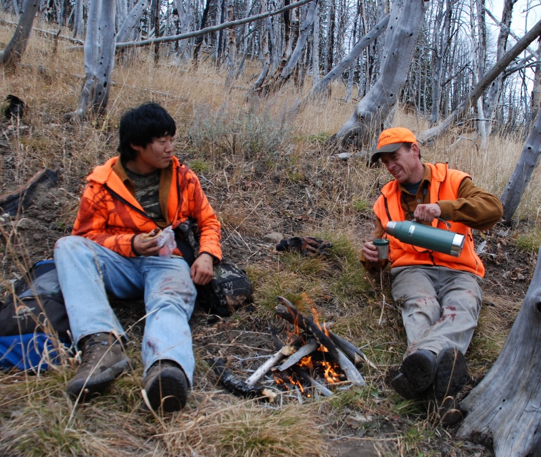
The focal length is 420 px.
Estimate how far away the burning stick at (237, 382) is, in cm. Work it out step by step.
Edges: (210, 361), (273, 400)
Actual span ≈ 39.5 cm
Span in pixels = sqrt((273 - 210)^2 + (400 - 361)^2) = 74 px
Depth = focal length * actual span / span in pixels = 420 * 39.5 / 74 = 224.2 cm
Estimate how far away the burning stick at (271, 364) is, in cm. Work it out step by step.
Edges: (246, 383), (292, 345)
Actual span ≈ 35.0 cm
Span in pixels = sqrt((292 - 246)^2 + (383 - 345)^2) = 60 px
Depth = focal length * actual span / span in pixels = 420 * 35.0 / 60 = 245.0 cm
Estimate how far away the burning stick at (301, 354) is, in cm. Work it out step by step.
Edges: (281, 370), (315, 339)
Actual span ≈ 27.8 cm
Span in pixels = sqrt((315 - 281)^2 + (370 - 339)^2) = 46 px
Depth = focal length * actual span / span in pixels = 420 * 27.8 / 46 = 253.8 cm
